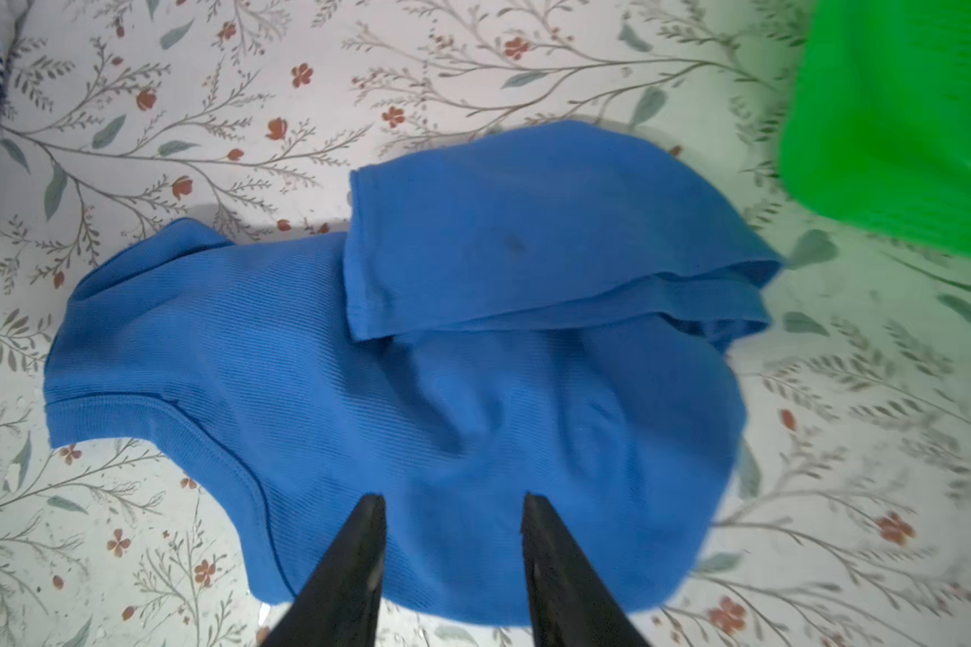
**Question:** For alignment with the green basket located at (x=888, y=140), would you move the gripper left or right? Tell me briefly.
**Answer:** Confirmed: right.

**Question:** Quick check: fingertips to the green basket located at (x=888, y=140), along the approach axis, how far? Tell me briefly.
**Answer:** 92 mm in the pointing direction.

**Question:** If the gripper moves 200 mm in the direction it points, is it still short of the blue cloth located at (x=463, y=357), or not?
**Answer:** Nope

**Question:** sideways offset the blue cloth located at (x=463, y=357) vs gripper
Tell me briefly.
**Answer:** For the blue cloth located at (x=463, y=357): 6 mm right.

